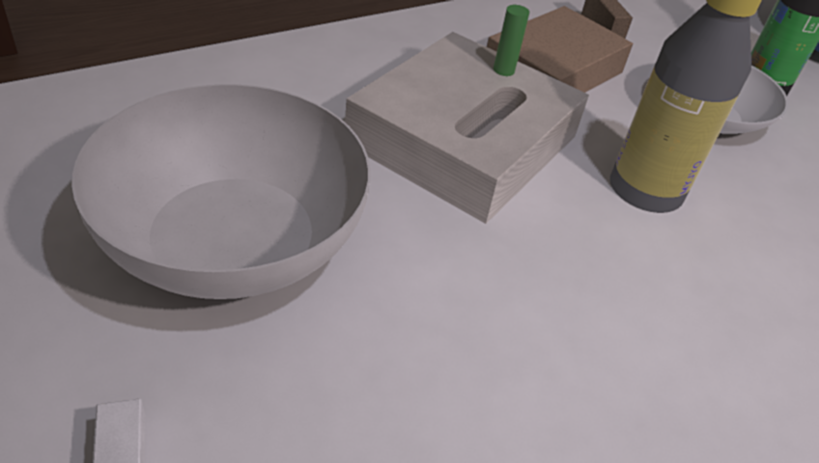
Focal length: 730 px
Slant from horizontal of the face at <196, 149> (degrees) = 48
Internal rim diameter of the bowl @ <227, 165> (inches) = 6
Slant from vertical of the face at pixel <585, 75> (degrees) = 0
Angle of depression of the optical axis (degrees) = 44
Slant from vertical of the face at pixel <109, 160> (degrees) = 21
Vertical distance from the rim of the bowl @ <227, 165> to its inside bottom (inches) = 2
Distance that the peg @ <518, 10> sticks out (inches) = 2
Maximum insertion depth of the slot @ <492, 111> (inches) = 1
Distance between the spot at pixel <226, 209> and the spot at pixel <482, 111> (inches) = 8
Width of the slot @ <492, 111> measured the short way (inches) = 1
